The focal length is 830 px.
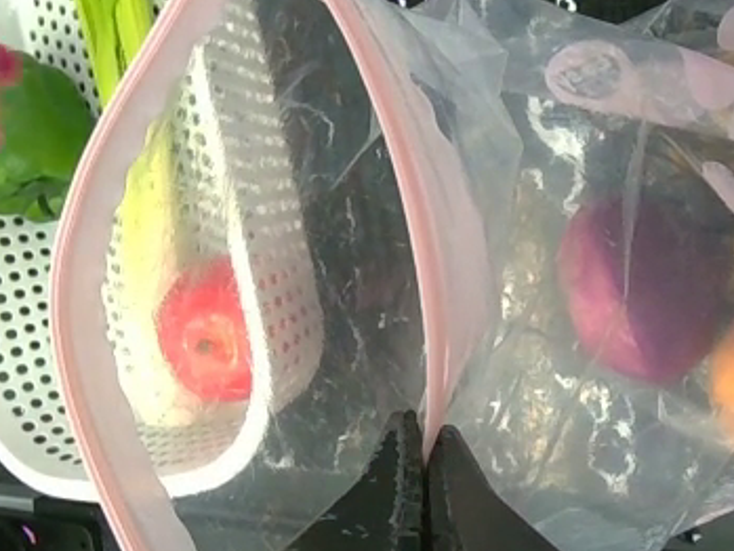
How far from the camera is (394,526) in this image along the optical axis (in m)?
0.093

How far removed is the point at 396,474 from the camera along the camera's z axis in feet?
0.369

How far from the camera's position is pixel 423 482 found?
0.369 ft

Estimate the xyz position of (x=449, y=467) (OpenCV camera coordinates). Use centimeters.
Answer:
(1.2, 2.7, 11.5)

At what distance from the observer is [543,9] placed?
1.230 feet

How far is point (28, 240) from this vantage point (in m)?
0.548

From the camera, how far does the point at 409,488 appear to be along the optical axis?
107 mm

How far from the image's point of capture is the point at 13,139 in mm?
484

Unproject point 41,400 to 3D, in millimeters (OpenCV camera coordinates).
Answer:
(-204, 79, 531)

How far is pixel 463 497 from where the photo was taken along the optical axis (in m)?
0.103

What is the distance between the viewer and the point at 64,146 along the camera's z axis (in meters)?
0.498

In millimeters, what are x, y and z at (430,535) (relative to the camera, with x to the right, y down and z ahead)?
(8, 31, 97)
